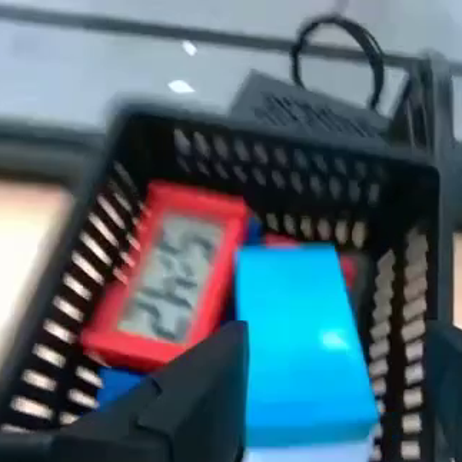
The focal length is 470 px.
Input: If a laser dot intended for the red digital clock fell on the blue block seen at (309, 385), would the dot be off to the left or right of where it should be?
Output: Right.
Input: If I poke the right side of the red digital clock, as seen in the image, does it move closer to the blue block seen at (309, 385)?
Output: No.
